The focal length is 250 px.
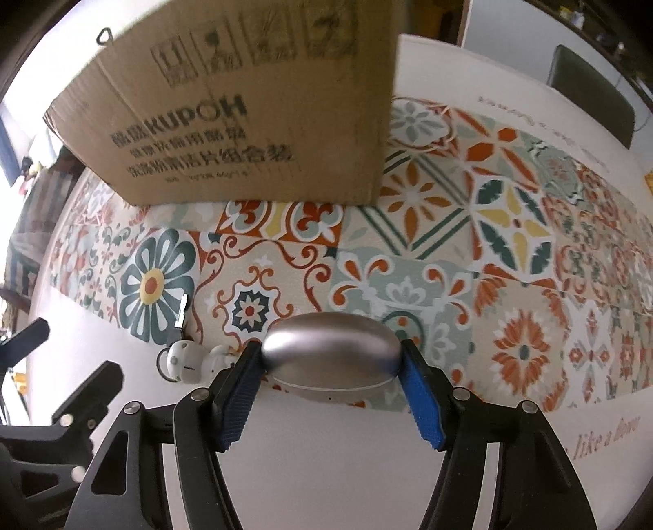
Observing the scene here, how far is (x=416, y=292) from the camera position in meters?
0.145

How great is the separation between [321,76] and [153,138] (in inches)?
4.11

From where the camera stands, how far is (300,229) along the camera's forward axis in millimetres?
164

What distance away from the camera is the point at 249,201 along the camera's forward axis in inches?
6.85

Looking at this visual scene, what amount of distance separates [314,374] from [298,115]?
0.109 metres

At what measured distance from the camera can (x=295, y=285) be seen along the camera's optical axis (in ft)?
0.498

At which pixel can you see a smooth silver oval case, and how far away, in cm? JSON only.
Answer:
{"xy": [331, 346], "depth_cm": 9.3}

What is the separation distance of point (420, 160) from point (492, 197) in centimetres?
6.6

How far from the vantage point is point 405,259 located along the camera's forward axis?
152mm

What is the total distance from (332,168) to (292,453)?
0.164 metres

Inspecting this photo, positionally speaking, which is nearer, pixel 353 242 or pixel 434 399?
pixel 434 399

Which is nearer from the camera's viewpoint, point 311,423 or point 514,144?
point 311,423

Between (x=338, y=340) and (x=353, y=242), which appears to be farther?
(x=353, y=242)

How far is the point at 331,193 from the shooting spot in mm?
153

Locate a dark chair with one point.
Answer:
[591, 89]

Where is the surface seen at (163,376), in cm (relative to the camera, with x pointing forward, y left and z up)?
(13.9, 11.7, -6.7)

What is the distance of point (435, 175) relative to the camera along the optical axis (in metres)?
0.171

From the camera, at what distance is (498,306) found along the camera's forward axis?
137mm

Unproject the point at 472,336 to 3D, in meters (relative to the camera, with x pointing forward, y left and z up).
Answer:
(0.134, -0.087, -0.034)
